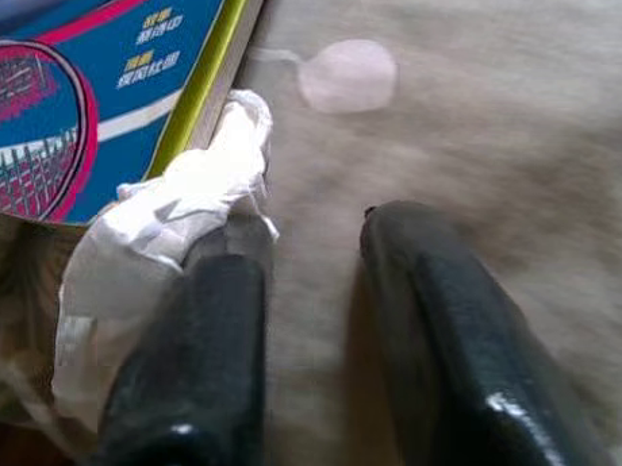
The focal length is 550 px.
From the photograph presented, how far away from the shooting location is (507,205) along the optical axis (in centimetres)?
10.6

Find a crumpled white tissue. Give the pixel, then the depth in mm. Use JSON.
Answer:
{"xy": [157, 237], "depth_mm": 99}

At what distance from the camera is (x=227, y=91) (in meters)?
0.12

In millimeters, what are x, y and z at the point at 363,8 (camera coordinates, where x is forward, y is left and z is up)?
(125, -12, 53)

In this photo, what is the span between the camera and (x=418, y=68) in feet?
0.39

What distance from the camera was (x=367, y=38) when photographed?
0.402ft

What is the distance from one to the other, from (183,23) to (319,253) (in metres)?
0.06

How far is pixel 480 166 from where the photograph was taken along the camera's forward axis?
109 millimetres

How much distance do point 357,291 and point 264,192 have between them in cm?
2.9

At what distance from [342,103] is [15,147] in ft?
0.23

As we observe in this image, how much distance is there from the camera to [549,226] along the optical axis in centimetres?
10.4

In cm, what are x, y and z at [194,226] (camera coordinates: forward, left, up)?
(10.5, 2.3, 0.1)

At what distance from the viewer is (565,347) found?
0.10 m

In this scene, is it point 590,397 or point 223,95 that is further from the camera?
point 223,95

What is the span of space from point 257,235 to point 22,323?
66 mm

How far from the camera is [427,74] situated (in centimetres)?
11.7
